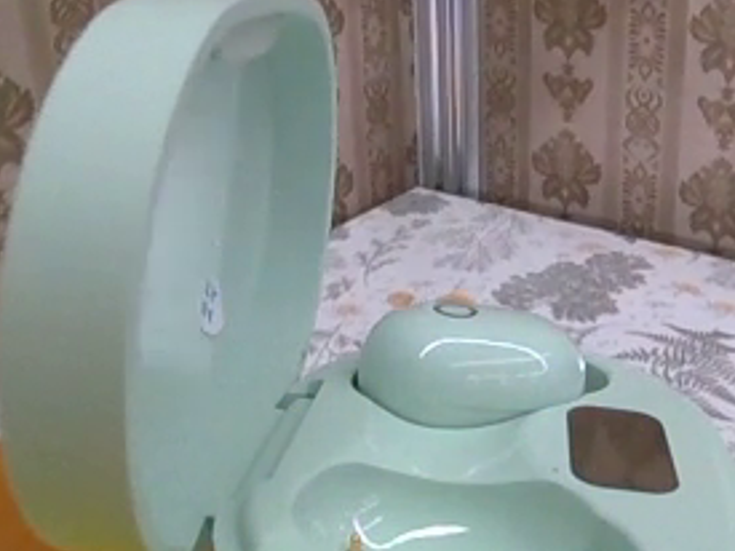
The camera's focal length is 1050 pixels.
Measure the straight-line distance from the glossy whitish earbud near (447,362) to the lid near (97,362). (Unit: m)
0.035 m
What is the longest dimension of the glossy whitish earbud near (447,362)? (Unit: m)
0.019 m
